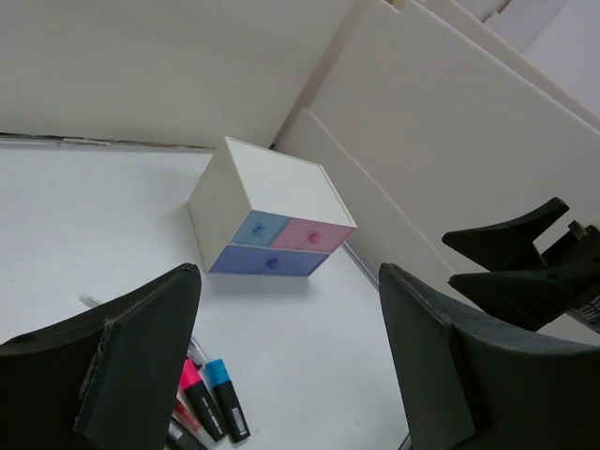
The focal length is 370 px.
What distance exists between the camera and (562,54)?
5.749ft

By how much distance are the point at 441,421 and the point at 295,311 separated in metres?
0.59

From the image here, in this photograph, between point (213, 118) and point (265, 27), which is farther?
point (213, 118)

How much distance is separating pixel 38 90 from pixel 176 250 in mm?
319

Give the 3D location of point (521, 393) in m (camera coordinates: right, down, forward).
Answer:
(0.034, 0.025, 0.056)

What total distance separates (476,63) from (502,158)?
20.3 cm

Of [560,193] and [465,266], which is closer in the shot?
[560,193]

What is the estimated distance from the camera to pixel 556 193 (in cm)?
69.9

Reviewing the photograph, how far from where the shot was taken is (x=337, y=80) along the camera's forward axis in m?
0.94

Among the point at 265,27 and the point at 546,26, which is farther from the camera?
the point at 546,26

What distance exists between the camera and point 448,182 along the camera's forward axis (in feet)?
2.67

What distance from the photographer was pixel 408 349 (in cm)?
10.8

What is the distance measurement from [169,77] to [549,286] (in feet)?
2.23

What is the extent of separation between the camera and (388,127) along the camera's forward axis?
0.88 meters

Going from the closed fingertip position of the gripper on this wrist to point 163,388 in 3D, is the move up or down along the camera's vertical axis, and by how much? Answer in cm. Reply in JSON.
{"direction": "down", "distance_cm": 3.1}

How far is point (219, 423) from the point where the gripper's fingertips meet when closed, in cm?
38.1

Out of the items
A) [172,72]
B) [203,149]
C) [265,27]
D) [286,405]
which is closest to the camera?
[286,405]

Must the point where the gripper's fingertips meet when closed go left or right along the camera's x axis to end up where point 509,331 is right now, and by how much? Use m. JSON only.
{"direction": "right", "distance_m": 0.050}

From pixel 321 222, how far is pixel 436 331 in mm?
521

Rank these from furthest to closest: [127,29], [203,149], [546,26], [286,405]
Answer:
[546,26] > [203,149] > [127,29] > [286,405]

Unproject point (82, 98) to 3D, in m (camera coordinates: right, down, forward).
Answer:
(-0.370, -0.220, 0.608)

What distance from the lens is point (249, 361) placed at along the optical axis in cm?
54.2

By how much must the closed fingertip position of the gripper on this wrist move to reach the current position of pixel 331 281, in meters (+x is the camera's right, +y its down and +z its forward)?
(0.068, 0.094, 0.643)

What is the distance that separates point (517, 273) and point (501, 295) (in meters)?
0.02

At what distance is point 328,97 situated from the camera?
3.153 ft

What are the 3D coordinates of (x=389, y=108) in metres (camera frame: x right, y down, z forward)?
(0.206, -0.290, 0.868)

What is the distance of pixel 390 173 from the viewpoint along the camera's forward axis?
892mm
